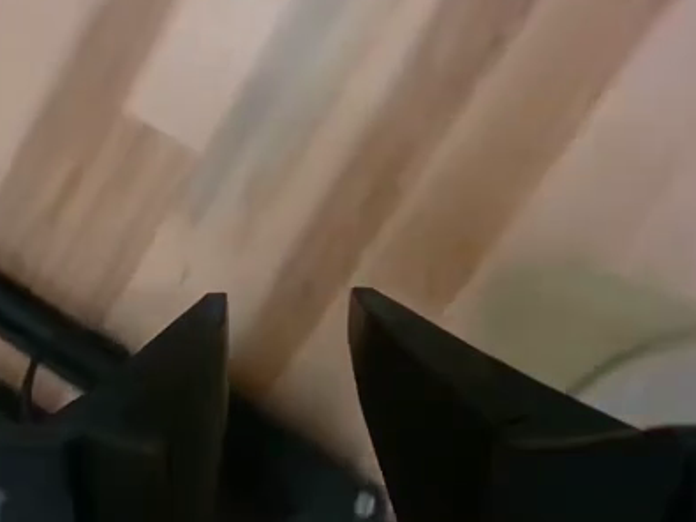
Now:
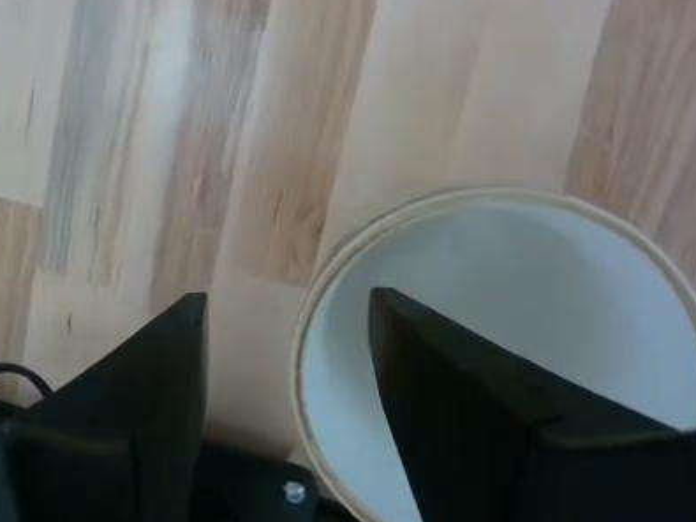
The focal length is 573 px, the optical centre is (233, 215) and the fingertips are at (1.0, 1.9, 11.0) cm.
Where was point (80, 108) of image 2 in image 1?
[276, 72]
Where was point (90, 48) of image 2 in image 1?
[309, 19]
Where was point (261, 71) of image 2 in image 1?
[472, 110]
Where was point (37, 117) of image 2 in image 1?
[230, 63]
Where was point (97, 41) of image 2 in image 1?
[319, 15]
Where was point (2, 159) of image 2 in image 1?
[175, 93]
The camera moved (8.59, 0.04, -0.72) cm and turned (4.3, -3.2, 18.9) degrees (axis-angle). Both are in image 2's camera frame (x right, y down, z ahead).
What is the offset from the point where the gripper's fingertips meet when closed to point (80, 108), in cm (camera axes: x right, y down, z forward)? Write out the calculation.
In image 1: (276, 72)
Lens distortion: small
With the camera's turn undone = (276, 72) rotated by (-4.3, 3.2, -18.9) degrees = (266, 104)
Shift in x = 266 - 80 = 186 px
Pixels from centre = 266 - 233 = 33 px
Depth = (focal length * move right - pixels from centre * move ahead) / shift = (573 * 8.59 - 33 * (-0.72)) / 186 = (4922.07 - (-23.76)) / 186 = 4945.83 / 186 = 26.6 cm
Right of the camera = (x - centre x) * depth / focal length = (80 - 233) * 26.6 / 573 = -7.1 cm
Down from the camera = (y - centre y) * depth / focal length = (108 - 215) * 26.6 / 573 = -5.0 cm
Offset = (right, down, depth) - fingertips = (-7.1, -5.0, 26.6) - (1.0, 1.9, 11.0) = (-8.1, -6.9, 15.6) cm
Would closing now pinch that exact spot? no
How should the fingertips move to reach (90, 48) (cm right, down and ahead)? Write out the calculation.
In image 1: (309, 19)
Lens distortion: small
With the camera's turn undone = (309, 19) rotated by (-4.3, 3.2, -18.9) degrees = (279, 45)
Shift in x = 279 - 90 = 189 px
Pixels from centre = 279 - 233 = 46 px
Depth = (focal length * move right - pixels from centre * move ahead) / shift = (573 * 8.59 - 46 * (-0.72)) / 189 = (4922.07 - (-33.12)) / 189 = 4955.19 / 189 = 26.2 cm
Right of the camera = (x - centre x) * depth / focal length = (90 - 233) * 26.2 / 573 = -6.5 cm
Down from the camera = (y - centre y) * depth / focal length = (48 - 215) * 26.2 / 573 = -7.6 cm
Offset = (right, down, depth) - fingertips = (-6.5, -7.6, 26.2) - (1.0, 1.9, 11.0) = (-7.5, -9.5, 15.2) cm
Would closing now pinch that exact spot? no
